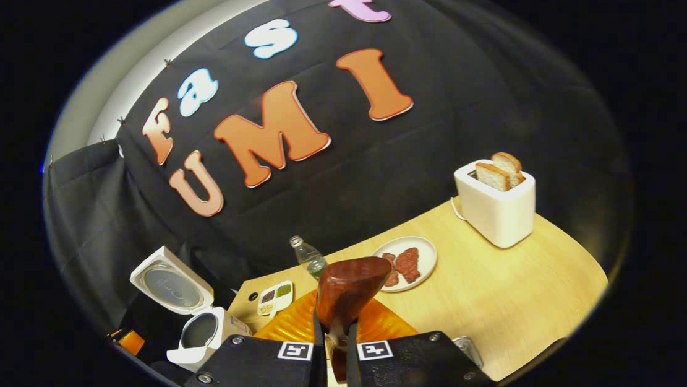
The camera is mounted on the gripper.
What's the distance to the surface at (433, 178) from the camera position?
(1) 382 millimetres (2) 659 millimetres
2
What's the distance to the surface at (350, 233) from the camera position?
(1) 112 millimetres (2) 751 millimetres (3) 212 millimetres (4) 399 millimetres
2
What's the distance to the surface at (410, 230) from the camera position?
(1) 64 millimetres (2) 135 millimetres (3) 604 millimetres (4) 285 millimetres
3
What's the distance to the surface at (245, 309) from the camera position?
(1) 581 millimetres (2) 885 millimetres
1
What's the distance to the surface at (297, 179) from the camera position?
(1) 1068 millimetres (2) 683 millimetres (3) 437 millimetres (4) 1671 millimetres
2
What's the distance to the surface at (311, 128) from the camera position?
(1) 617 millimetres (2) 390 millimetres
1
